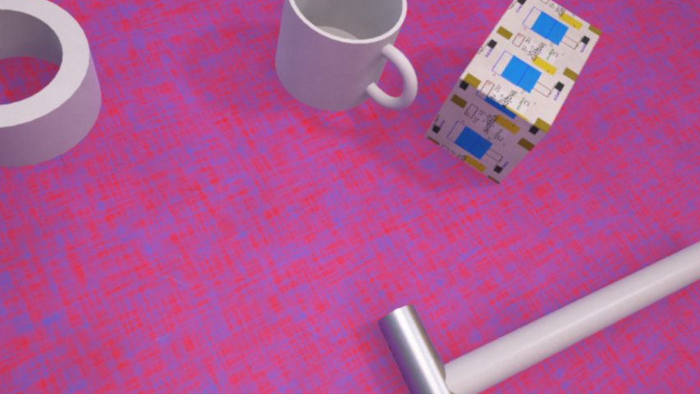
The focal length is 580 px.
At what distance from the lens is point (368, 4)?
46.1 centimetres

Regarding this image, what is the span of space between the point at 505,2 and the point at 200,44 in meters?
0.29

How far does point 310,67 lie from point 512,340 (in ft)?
0.77

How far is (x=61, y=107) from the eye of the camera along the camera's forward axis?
364mm

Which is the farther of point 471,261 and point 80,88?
point 471,261

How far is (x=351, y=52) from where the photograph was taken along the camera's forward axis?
0.40 meters

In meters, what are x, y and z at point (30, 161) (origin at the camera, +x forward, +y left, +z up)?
(0.387, 0.213, 0.024)

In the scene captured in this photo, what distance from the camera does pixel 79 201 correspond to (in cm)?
38.7

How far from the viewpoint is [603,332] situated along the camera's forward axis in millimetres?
427

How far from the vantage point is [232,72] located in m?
0.46

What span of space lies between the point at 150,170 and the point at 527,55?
282 mm

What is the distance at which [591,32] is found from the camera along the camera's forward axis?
1.482 ft

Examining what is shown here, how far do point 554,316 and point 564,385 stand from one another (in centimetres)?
4.9

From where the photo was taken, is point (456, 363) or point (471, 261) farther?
point (471, 261)

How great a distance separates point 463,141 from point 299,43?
145 mm

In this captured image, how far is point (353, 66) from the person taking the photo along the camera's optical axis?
414 mm

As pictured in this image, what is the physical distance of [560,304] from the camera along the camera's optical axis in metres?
0.43

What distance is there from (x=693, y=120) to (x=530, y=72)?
0.751 ft

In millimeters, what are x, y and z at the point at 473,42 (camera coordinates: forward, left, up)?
(529, -112, 140)

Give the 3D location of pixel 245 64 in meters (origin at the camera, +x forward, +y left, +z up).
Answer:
(0.464, 0.083, 0.105)
